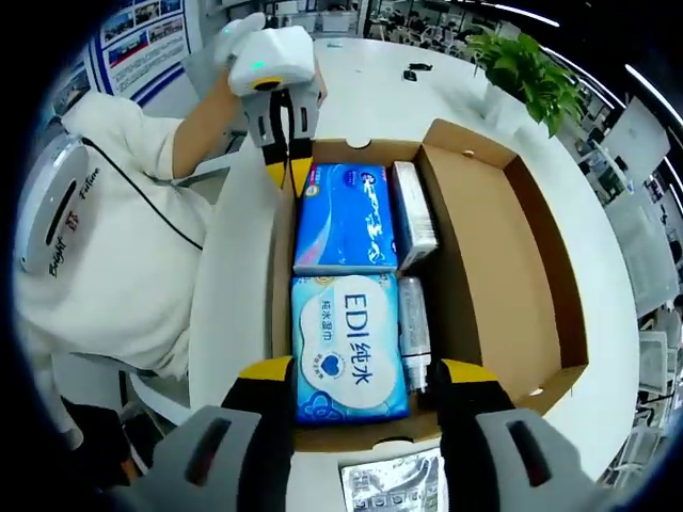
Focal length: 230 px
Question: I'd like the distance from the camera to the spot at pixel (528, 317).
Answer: about 17.4 cm

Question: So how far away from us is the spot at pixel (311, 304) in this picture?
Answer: about 17.7 cm

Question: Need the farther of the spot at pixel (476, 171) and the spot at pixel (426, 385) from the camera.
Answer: the spot at pixel (476, 171)

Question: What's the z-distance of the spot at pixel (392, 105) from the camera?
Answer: about 44.3 cm

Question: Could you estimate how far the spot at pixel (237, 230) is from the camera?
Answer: about 26.4 cm

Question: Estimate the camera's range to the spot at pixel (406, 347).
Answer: about 20.0 cm

